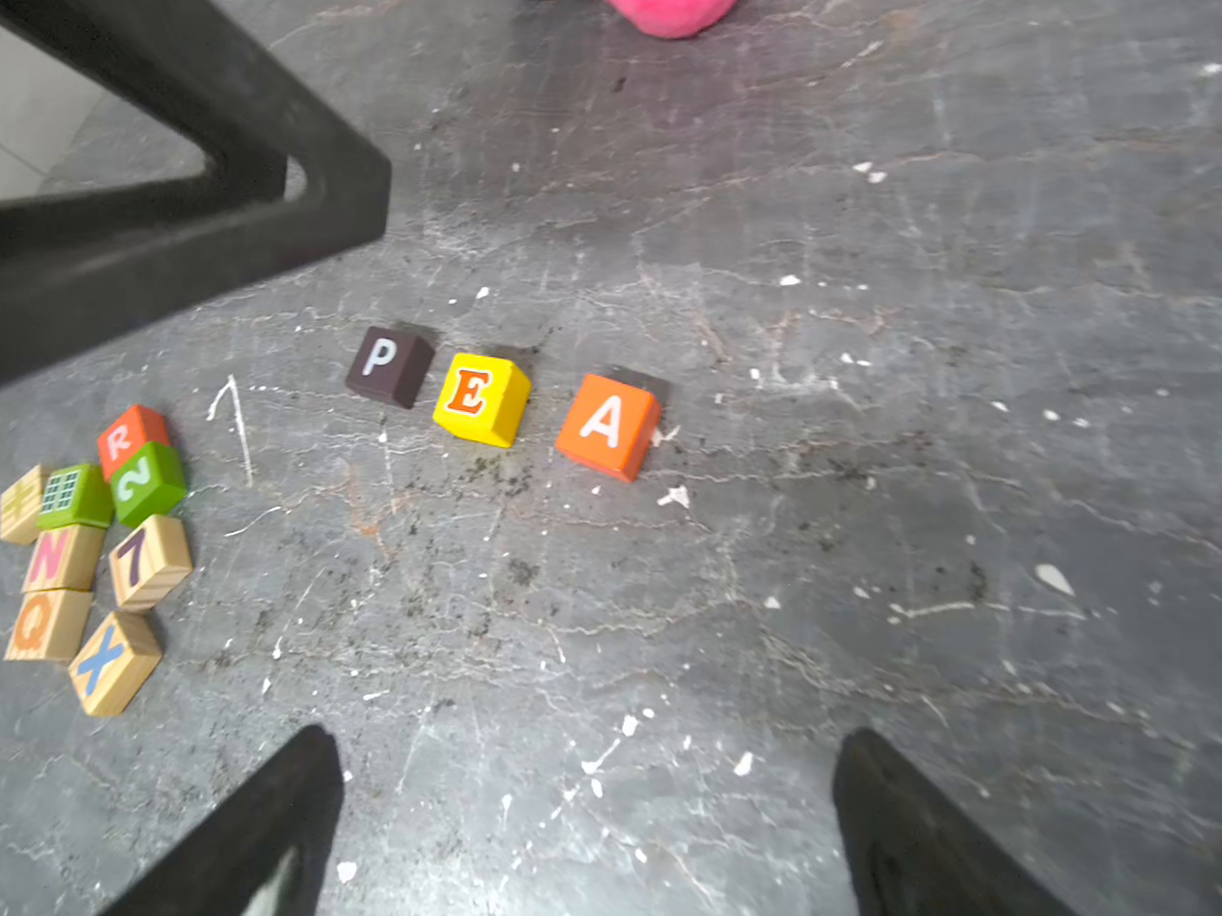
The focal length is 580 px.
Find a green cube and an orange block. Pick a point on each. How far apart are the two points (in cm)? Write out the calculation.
Green cube: pixel (149, 483), depth ≈ 28.7 cm
Orange block: pixel (611, 422), depth ≈ 21.3 cm
Offset in the image plane ≈ 22.6 cm
Depth offset = 28.7 - 21.3 = 7.4 cm
Distance = √(offset in the image plane² + depth offset²) = √(22.6² + 7.4²) = 23.8 cm
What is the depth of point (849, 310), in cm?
21.3
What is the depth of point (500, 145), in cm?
30.8
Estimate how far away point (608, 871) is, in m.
0.178
